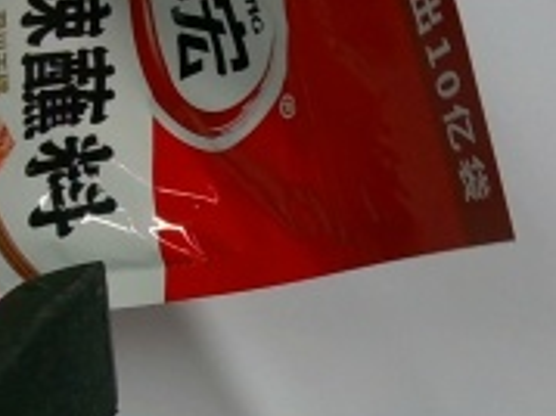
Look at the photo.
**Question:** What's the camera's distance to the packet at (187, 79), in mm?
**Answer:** 170

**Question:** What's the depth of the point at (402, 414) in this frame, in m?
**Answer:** 0.233

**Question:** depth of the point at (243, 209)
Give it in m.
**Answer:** 0.161

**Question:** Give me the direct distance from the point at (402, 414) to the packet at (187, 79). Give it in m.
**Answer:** 0.139

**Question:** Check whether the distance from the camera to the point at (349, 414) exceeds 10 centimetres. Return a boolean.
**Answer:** True

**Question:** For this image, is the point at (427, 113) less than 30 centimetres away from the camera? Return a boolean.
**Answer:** True

